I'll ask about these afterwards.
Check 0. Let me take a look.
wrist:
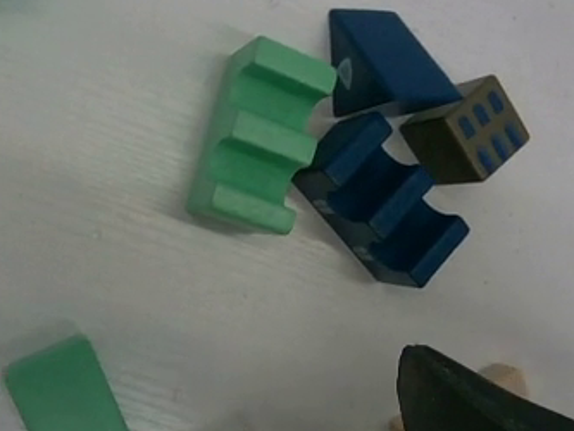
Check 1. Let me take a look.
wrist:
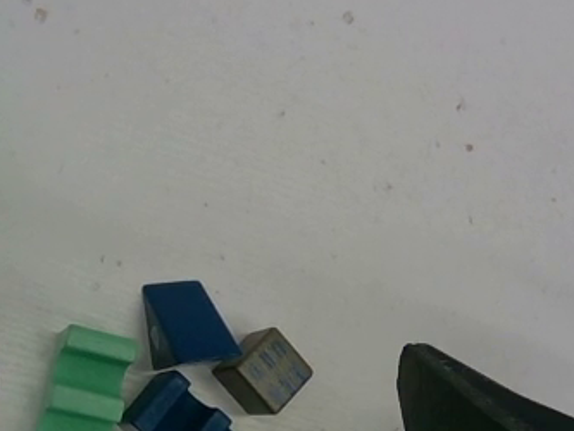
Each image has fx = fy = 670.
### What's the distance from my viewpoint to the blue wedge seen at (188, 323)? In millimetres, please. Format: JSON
{"result_mm": 296}

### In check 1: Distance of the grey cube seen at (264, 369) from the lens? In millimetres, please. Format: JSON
{"result_mm": 300}

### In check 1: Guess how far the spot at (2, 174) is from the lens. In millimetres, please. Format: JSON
{"result_mm": 300}

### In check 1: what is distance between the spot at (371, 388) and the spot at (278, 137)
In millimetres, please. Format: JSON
{"result_mm": 145}

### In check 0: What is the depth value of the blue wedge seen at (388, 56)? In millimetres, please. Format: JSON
{"result_mm": 249}

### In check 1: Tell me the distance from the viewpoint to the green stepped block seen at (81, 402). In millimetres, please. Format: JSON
{"result_mm": 260}

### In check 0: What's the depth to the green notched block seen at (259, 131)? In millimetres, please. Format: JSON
{"result_mm": 223}

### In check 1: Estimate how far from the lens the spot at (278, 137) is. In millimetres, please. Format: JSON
{"result_mm": 374}

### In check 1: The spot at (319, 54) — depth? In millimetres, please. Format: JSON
{"result_mm": 403}

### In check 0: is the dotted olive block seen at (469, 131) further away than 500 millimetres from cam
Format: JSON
{"result": false}

